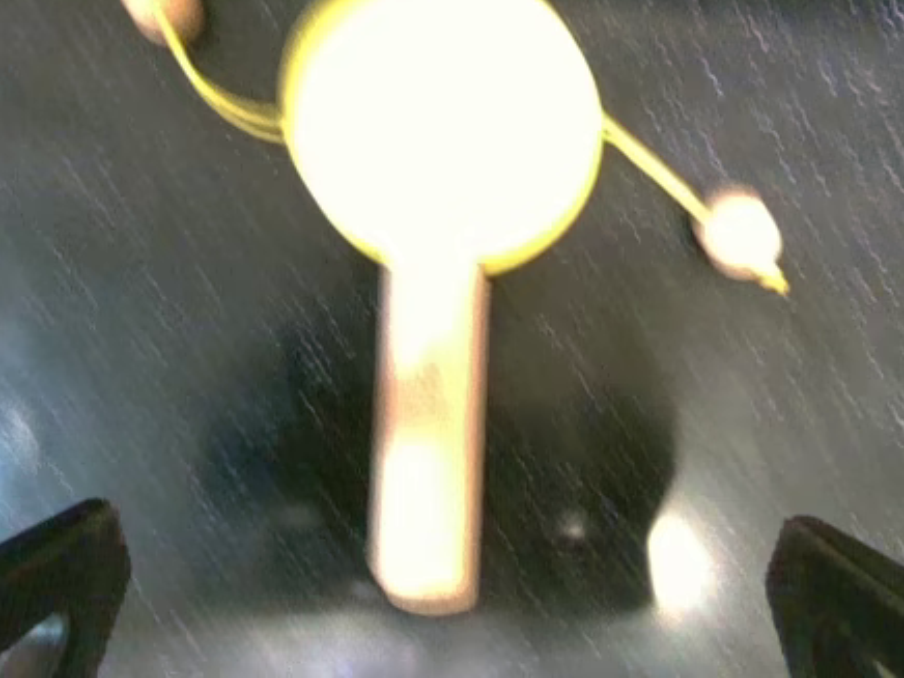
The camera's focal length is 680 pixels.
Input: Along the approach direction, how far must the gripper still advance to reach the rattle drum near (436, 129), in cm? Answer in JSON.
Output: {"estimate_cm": 3.6}
